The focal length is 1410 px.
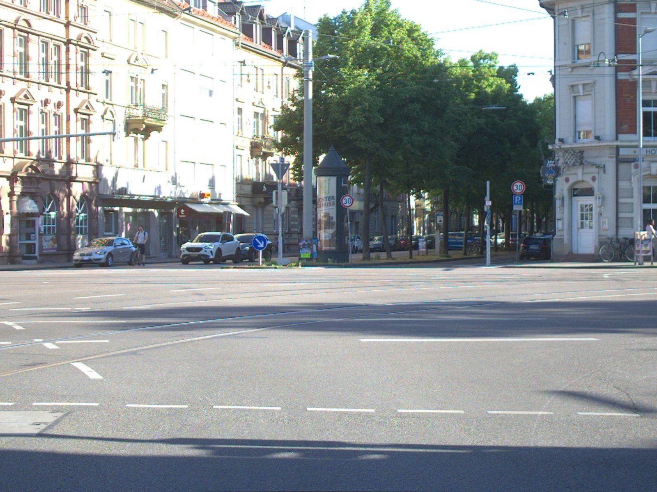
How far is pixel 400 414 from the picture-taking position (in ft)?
35.5

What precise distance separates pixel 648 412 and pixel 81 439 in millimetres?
4705

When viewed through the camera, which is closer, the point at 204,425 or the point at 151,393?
the point at 204,425

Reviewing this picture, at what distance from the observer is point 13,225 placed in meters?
66.9

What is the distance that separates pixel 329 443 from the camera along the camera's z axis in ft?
30.8

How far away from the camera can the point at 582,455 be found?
9.13 metres

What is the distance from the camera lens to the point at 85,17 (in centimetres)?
7355

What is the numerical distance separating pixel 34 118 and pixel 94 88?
594 centimetres

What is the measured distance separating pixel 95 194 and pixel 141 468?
68.6m

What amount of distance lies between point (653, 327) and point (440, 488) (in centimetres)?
1170

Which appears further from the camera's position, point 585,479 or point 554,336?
point 554,336

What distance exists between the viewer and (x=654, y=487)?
815 cm

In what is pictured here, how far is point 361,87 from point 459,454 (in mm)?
57657

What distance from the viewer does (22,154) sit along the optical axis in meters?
67.2

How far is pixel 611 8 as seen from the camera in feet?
191

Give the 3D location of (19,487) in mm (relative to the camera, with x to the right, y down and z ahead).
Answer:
(-1683, 1310, 7645)

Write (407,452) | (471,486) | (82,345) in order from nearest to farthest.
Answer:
(471,486), (407,452), (82,345)

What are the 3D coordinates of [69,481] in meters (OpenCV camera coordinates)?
(-1.47, 1.33, 7.95)

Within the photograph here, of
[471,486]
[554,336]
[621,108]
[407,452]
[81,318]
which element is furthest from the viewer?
[621,108]

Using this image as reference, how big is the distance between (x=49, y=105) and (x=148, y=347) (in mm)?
56261

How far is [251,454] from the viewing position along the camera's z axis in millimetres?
8922

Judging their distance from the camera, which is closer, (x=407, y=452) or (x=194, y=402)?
(x=407, y=452)

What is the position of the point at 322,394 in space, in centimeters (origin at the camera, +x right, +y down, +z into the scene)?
(-5, 125, 1187)
